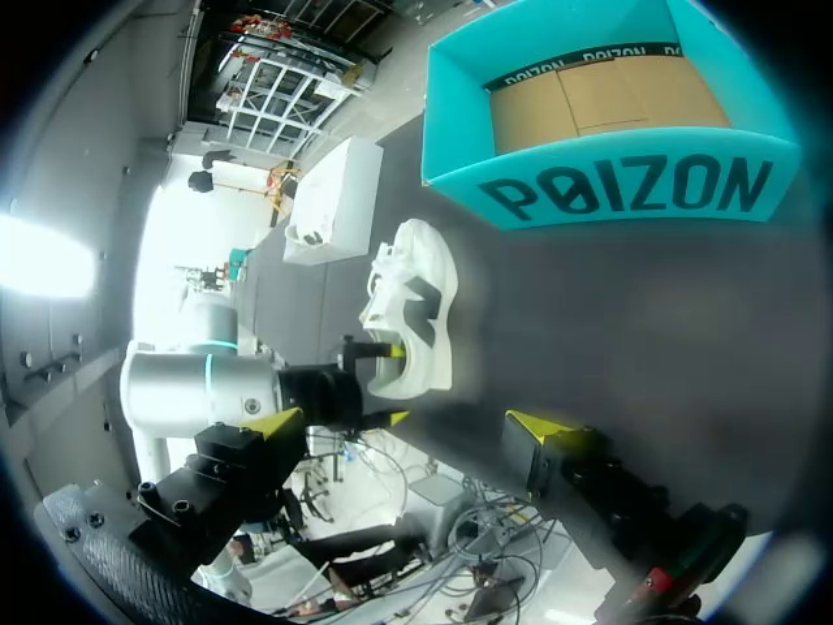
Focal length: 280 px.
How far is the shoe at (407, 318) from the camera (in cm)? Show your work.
Actual size: about 28.0 cm
Endpoints: (403, 398), (413, 219)
Size in the image = sqrt((413 - 403)^2 + (398 - 219)^2) = 179 px
Distance = focal length * actual size / size in the image = 280 * 28.0 / 179 = 43.8 cm
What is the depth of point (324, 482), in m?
2.50
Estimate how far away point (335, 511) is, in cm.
234.4
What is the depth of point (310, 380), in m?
0.30
